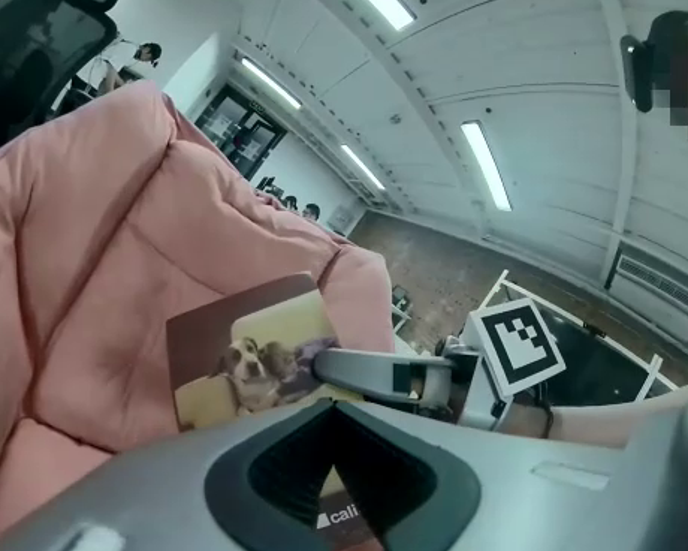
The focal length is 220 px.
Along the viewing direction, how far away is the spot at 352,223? About 220.0 inches.
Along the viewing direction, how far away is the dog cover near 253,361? About 6.7 inches.
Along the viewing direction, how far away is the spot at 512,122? About 70.5 inches.
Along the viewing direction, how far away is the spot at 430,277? About 169.8 inches.
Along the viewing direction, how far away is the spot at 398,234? About 216.8 inches.
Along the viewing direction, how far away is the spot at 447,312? About 146.2 inches.
